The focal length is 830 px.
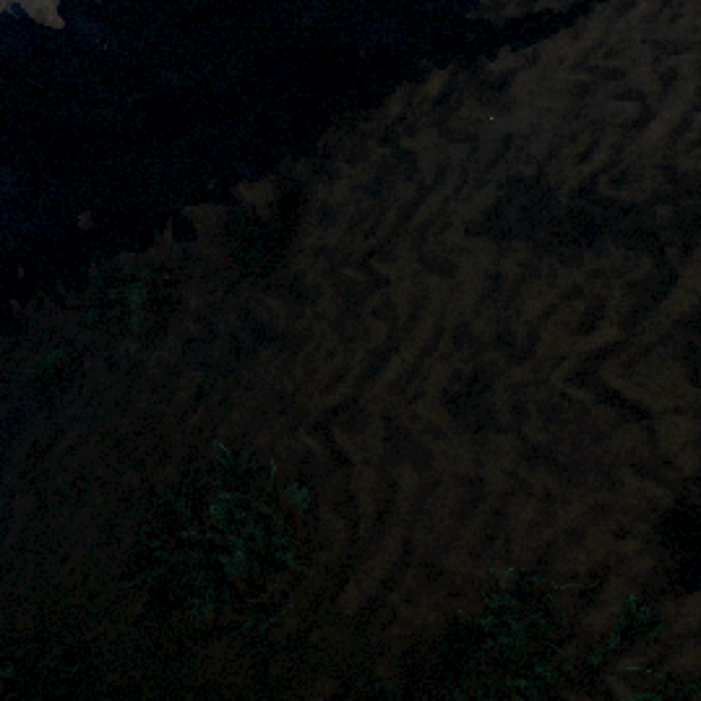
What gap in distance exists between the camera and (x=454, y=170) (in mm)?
5925

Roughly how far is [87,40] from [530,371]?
5803 millimetres

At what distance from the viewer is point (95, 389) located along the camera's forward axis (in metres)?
6.44

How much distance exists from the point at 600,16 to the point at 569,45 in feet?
0.89

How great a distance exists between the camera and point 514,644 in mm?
3303

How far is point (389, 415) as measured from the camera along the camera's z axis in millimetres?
4593

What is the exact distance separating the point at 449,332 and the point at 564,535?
1470 millimetres

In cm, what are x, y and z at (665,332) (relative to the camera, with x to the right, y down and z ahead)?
(132, -9, 409)

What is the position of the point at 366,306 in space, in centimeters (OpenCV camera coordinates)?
(5, -29, 537)

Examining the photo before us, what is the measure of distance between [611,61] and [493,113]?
2.53ft

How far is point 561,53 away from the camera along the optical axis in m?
6.17

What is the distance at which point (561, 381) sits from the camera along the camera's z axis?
4.14 metres

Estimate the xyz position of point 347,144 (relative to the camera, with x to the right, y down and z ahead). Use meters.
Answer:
(-0.08, -1.66, 6.78)

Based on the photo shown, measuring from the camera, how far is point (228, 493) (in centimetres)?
459

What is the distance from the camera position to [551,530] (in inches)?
144

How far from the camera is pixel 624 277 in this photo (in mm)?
4423
